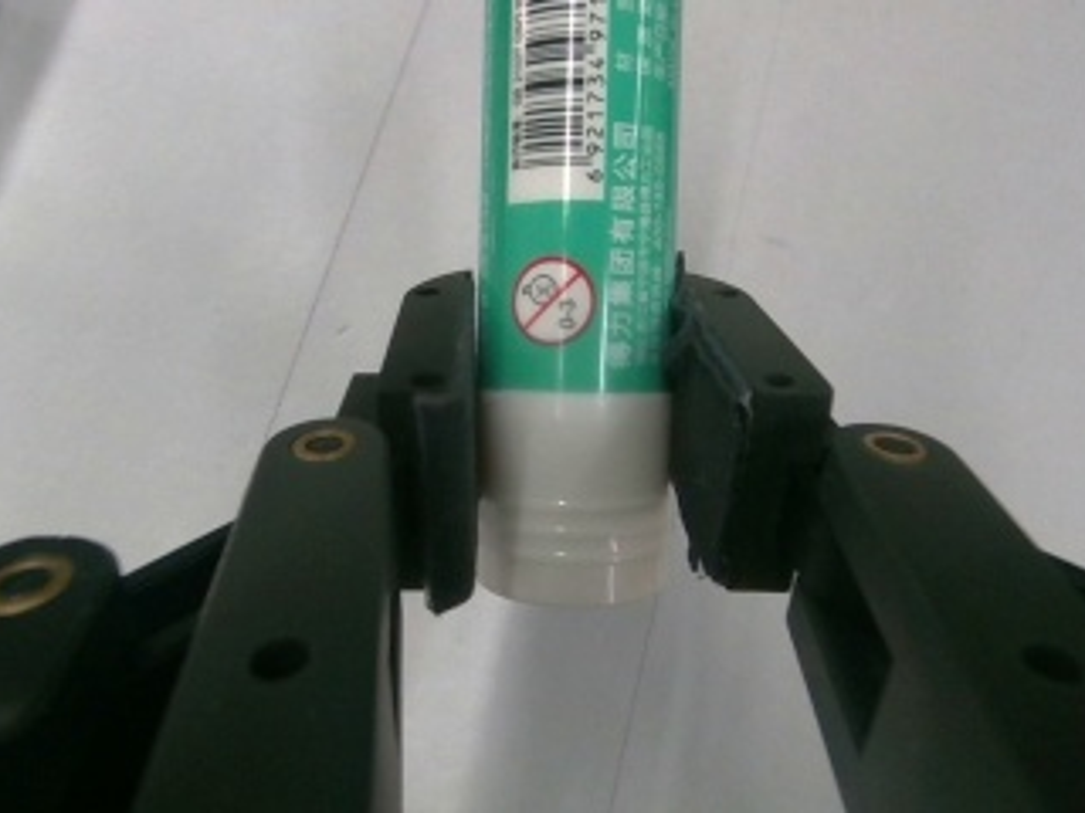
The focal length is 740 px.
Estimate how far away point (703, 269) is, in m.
0.17
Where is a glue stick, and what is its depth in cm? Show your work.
Pixel: (581, 72)
Opposite edges: (483, 299), (666, 302)
Span in the image = sqrt((666 - 483)^2 + (302 - 299)^2) = 183 px
Actual span ≈ 2.0 cm
Depth = focal length * actual span / span in the image = 740 * 2.0 / 183 = 8.1 cm
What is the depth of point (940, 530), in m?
0.06
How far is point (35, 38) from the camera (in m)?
0.19
